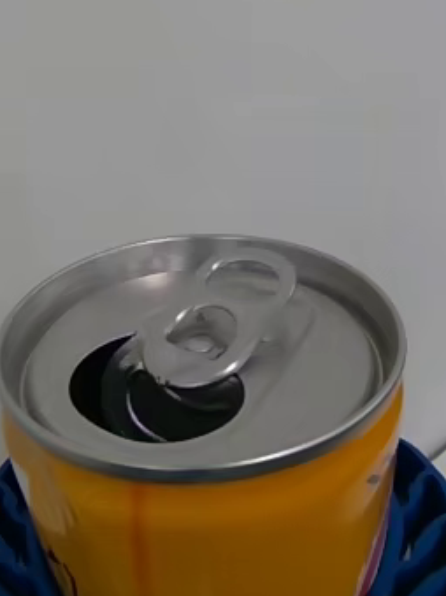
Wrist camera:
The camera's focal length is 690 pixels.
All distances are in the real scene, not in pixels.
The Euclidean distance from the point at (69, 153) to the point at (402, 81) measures 15 cm.
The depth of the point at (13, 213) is 21 cm.
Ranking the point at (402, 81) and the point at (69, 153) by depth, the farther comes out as the point at (402, 81).
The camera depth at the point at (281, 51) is 24 cm.
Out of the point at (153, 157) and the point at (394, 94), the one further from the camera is the point at (394, 94).
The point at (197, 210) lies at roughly 26 cm from the camera.
